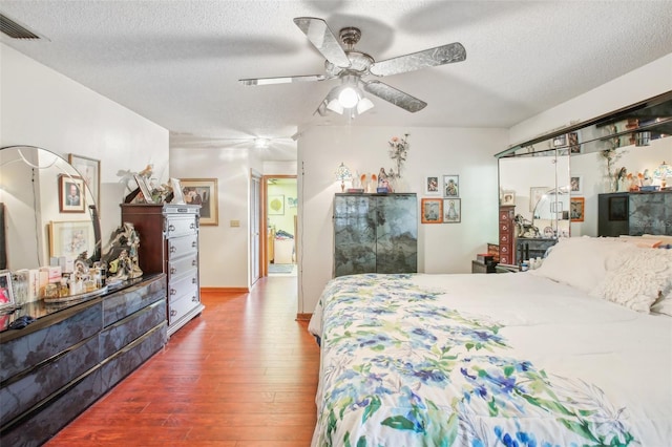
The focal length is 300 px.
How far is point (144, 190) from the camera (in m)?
3.293
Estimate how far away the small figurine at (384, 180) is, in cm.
392.4
